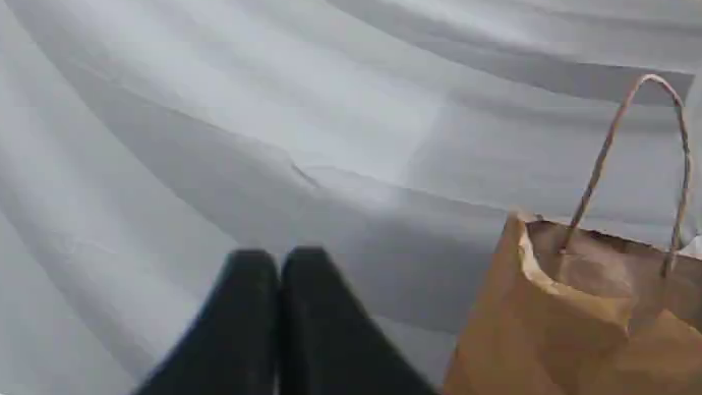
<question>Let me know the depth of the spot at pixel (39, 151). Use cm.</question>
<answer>Roughly 119.0 cm.</answer>
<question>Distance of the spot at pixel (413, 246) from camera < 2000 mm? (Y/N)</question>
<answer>Y</answer>
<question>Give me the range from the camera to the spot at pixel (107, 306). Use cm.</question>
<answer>It's 126.1 cm away.</answer>
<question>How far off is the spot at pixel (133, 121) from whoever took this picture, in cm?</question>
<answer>About 119.5 cm.</answer>
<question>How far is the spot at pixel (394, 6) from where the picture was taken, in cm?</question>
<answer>Roughly 120.7 cm.</answer>
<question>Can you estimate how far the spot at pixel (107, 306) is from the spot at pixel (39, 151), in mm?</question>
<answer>235 mm</answer>
